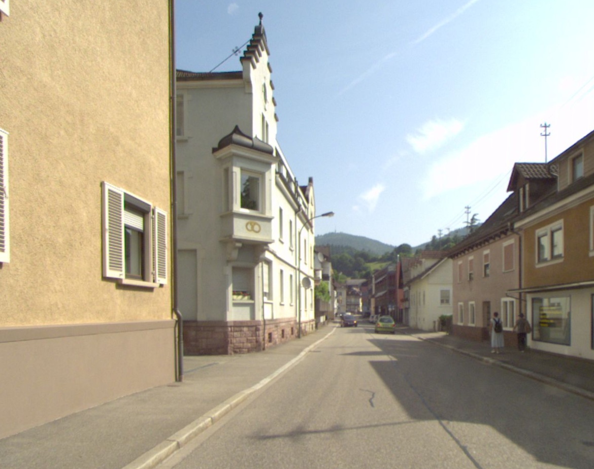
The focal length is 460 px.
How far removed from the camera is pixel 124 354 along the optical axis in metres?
8.06

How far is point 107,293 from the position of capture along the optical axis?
7.87 meters

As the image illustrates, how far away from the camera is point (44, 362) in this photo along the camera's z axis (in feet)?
20.2

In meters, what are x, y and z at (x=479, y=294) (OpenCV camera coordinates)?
(10.23, 3.29, 24.77)

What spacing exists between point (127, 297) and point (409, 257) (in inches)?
2239

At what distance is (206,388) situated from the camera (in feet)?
33.8

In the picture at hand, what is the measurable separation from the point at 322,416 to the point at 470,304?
71.5ft

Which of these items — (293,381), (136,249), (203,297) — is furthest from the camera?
(203,297)

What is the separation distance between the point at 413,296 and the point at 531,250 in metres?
36.0

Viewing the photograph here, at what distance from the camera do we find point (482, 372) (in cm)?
1336

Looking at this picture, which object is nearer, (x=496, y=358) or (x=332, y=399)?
(x=332, y=399)

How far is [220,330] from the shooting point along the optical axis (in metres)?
17.9

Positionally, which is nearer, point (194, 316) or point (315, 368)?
point (315, 368)

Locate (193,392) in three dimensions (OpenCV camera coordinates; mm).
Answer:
(-2139, 3314, 9508)

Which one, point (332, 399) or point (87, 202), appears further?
point (332, 399)

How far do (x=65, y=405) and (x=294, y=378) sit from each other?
674cm

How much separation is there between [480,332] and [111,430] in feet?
73.6

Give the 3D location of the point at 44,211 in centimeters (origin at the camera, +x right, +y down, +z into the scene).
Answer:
(-328, -23, 663)

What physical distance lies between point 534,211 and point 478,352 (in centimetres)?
636

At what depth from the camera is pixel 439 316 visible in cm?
4073

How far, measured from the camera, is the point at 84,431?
20.1 feet

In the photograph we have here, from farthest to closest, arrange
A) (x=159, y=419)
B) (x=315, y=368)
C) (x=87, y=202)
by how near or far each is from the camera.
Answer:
(x=315, y=368)
(x=87, y=202)
(x=159, y=419)

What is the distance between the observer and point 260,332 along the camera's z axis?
18.6 meters
